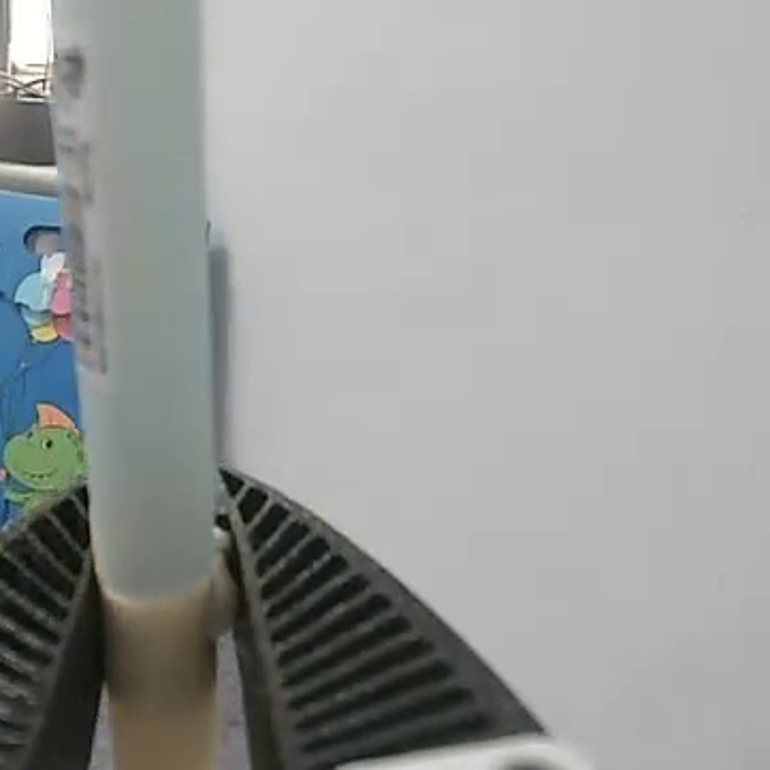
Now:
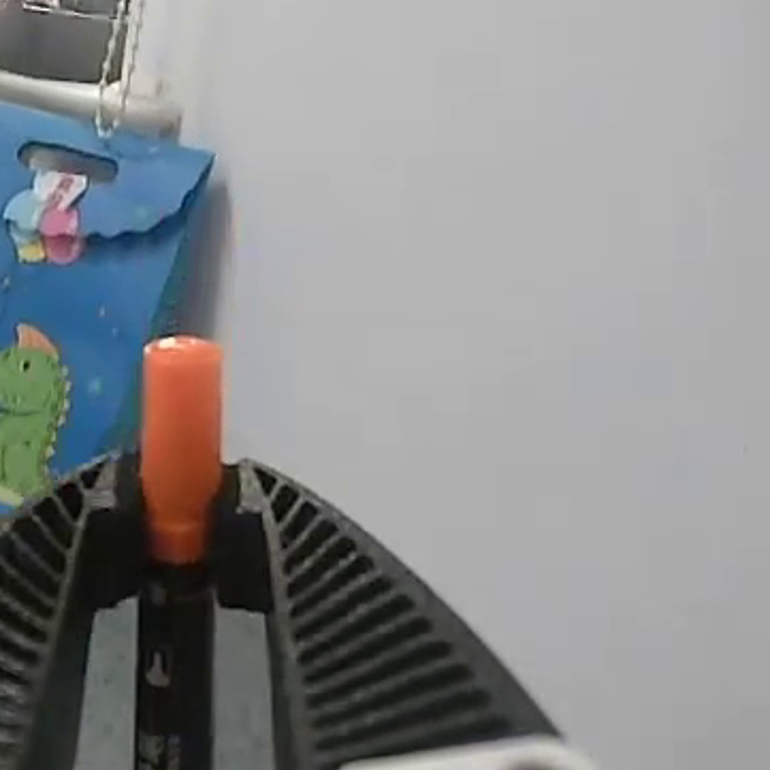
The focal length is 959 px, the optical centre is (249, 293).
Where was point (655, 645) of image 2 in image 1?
[695, 658]
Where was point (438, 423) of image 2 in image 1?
[455, 458]
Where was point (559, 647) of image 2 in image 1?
[601, 671]
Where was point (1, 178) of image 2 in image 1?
[9, 264]
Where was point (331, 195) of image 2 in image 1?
[327, 246]
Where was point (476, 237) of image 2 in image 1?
[470, 272]
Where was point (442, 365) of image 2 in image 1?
[452, 401]
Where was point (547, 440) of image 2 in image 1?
[563, 464]
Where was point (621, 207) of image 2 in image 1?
[605, 228]
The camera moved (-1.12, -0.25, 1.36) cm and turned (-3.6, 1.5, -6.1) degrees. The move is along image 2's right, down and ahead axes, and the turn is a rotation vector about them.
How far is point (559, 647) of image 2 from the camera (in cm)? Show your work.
Match in image 1: (601, 671)
Lens distortion: small
Without the rotation = (601, 671) rotated by (3.6, -1.5, 6.1) degrees = (528, 633)
Parallax in x = 528 - 559 = -31 px
Pixels from centre = 528 - 249 = 279 px
Depth = (focal length * move right - pixels from centre * move ahead) / parallax = (959 * (-1.12) - 279 * 1.36) / (-31) = (-1074.08 - 379.44) / (-31) = -1453.52 / (-31) = 46.9 cm
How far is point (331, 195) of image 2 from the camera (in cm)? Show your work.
Match in image 1: (327, 246)
Lens distortion: small
Without the rotation = (327, 246) rotated by (3.6, -1.5, 6.1) degrees = (310, 193)
Parallax in x = 310 - 331 = -21 px
Pixels from centre = 310 - 249 = 61 px
Depth = (focal length * move right - pixels from centre * move ahead) / parallax = (959 * (-1.12) - 61 * 1.36) / (-21) = (-1074.08 - 82.96) / (-21) = -1157.04 / (-21) = 55.1 cm
